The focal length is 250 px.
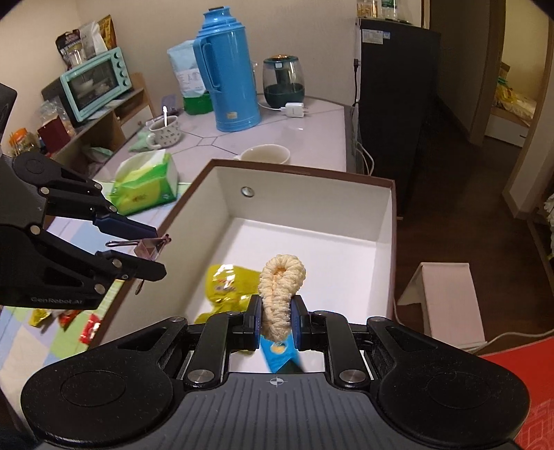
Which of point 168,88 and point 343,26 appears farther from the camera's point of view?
point 168,88

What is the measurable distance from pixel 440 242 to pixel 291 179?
1.258 metres

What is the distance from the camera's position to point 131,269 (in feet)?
0.527

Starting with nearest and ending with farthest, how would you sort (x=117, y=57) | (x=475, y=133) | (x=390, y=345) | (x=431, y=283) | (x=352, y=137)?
(x=390, y=345) → (x=352, y=137) → (x=431, y=283) → (x=117, y=57) → (x=475, y=133)

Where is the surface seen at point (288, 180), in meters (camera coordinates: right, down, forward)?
(0.016, -0.076, 0.329)

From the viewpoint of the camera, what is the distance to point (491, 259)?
1101mm

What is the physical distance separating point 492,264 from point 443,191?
60.8 centimetres

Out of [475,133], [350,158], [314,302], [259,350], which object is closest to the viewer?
[259,350]

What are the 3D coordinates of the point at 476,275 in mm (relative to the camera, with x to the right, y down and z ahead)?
(1067, 192, 1063)

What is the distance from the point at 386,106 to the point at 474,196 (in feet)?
3.871

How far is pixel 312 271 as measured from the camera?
348 millimetres

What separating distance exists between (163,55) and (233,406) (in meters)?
1.559

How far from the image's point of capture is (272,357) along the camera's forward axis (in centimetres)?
26.6

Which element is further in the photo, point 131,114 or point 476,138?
point 476,138

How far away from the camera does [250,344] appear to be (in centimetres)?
9.6

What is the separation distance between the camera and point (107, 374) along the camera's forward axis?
0.047m

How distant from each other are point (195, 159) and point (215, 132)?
13.6cm

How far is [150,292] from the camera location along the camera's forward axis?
26.0cm

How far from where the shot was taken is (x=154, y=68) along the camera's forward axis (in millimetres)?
1110

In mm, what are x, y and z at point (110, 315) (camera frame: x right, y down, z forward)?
(-161, 73, 206)

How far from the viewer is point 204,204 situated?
0.343 meters

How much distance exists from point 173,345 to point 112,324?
193 millimetres

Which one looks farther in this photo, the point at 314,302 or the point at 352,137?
the point at 352,137
